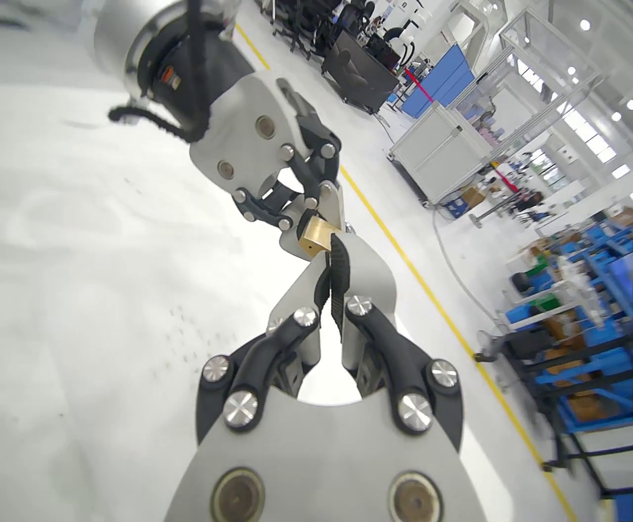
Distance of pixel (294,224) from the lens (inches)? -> I'd estimate 6.3in.
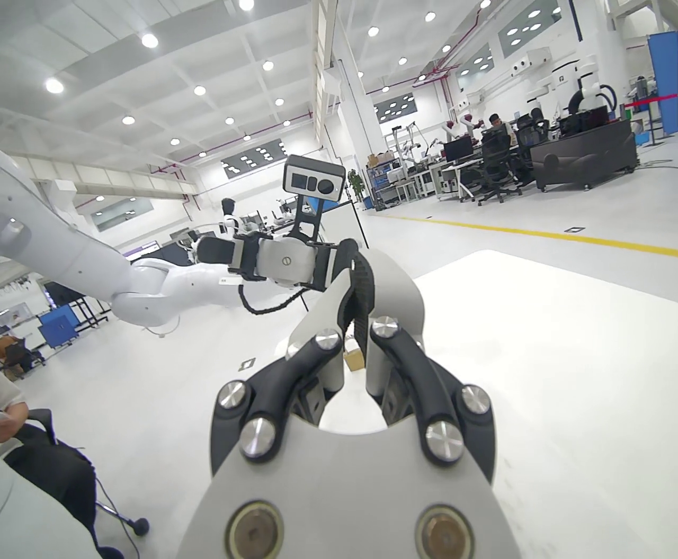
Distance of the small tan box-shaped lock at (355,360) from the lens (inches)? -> I'd estimate 16.5in.
